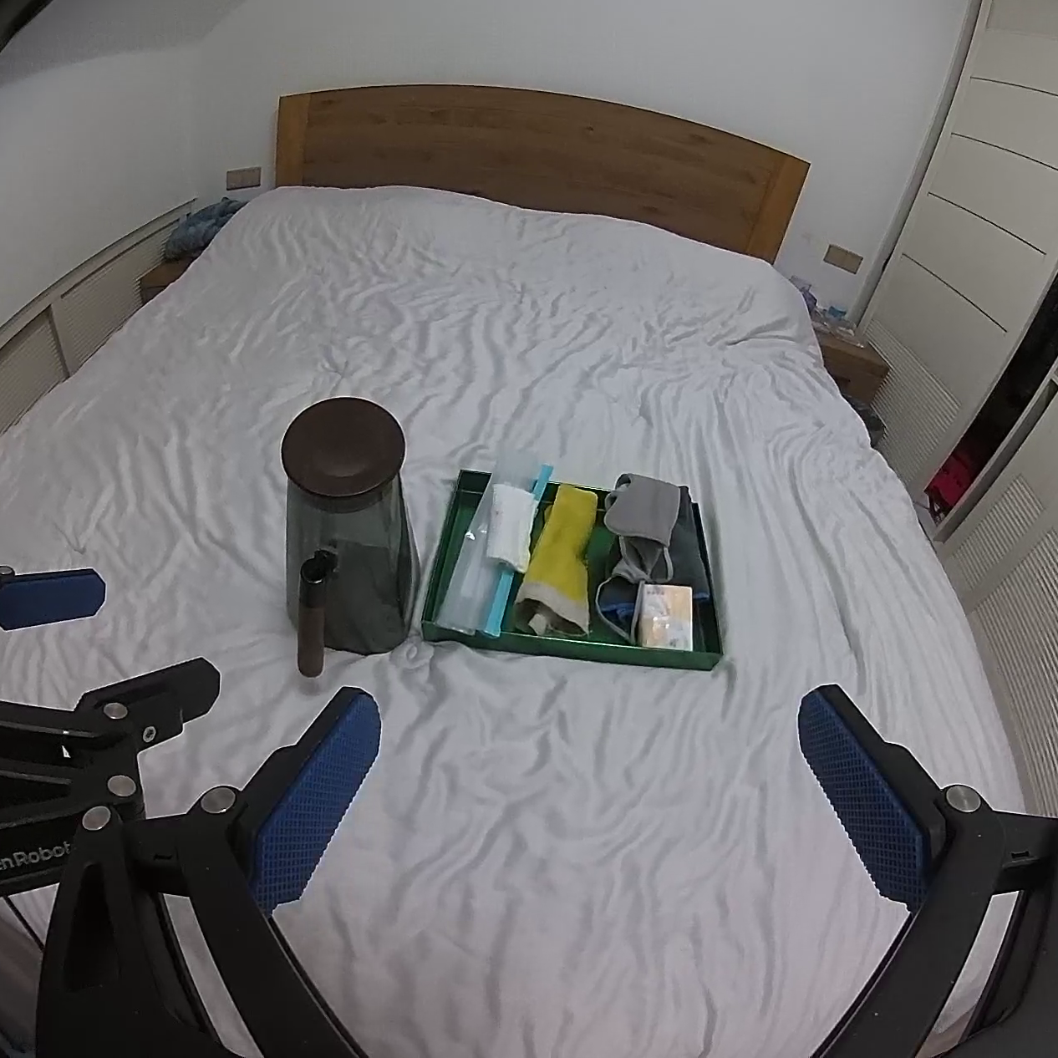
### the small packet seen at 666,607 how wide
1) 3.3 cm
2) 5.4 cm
2)

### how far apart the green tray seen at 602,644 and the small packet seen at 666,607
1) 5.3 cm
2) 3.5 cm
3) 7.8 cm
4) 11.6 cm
3)

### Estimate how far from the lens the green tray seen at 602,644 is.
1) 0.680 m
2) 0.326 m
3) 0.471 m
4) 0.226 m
3)

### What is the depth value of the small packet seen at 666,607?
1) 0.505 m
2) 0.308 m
1)

